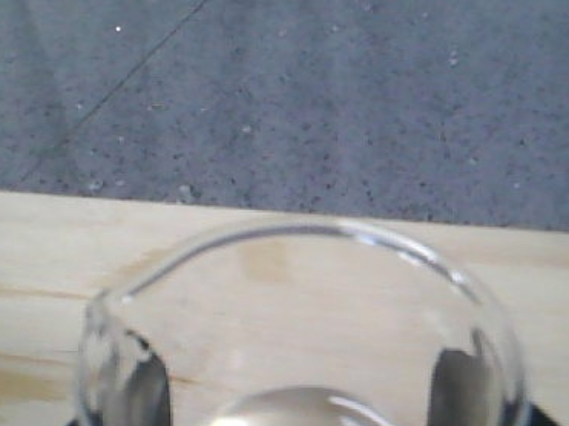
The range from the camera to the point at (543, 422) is 9.2 centimeters.
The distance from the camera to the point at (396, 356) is 10.8 centimeters.
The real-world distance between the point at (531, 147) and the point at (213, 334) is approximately 21.5 centimeters.
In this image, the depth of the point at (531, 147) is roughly 28.9 centimeters.
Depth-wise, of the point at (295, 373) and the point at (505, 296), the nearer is the point at (295, 373).
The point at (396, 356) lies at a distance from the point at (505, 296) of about 9.6 centimeters.
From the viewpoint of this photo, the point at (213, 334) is 10.7 centimeters away.
